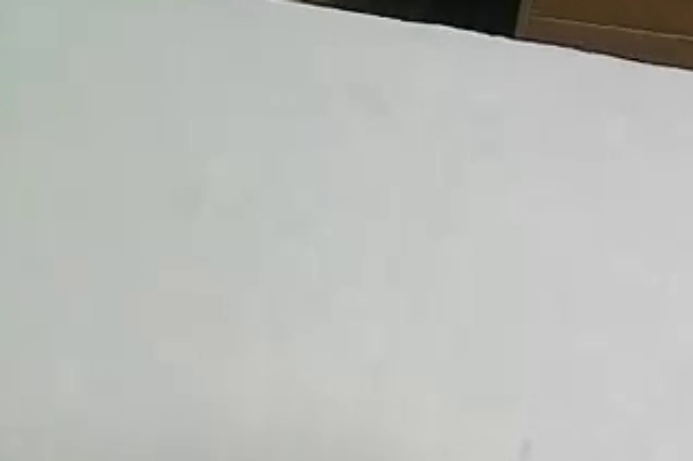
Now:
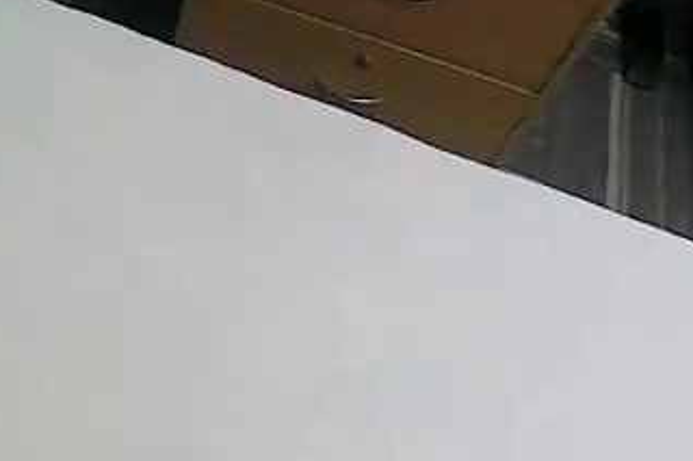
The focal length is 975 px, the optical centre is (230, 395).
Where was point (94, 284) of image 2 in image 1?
[454, 269]
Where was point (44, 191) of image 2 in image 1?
[399, 189]
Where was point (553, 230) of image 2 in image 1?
out of view
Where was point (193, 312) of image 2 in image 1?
[561, 288]
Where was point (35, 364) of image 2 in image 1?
[402, 347]
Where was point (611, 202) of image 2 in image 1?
out of view
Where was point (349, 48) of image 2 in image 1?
out of view
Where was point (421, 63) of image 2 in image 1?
out of view
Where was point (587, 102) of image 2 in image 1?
out of view
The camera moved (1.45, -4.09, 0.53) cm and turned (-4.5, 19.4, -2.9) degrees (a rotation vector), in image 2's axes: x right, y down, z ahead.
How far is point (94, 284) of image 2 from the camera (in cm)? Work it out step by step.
In image 1: (454, 269)
Lens distortion: small
With the camera's turn undone = (454, 269) rotated by (4.5, -19.4, 2.9) degrees = (128, 196)
Parallax in y = 196 − 284 = -88 px
Pixels from centre = 196 − 395 = -199 px
Depth = (focal length × move down − pixels from centre × move ahead) ÷ parallax = (975 × (-4.09) − (-199) × 0.53) ÷ (-88) = (-3987.75 − (-105.47)) ÷ (-88) = -3882.28 ÷ (-88) = 44.1 cm
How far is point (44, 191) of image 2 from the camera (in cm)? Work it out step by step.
In image 1: (399, 189)
Lens distortion: small
With the camera's turn undone = (399, 189) rotated by (4.5, -19.4, 2.9) degrees = (78, 108)
Parallax in y = 108 − 191 = -83 px
Pixels from centre = 108 − 395 = -287 px
Depth = (focal length × move down − pixels from centre × move ahead) ÷ parallax = (975 × (-4.09) − (-287) × 0.53) ÷ (-83) = (-3987.75 − (-152.11)) ÷ (-83) = -3835.64 ÷ (-83) = 46.2 cm
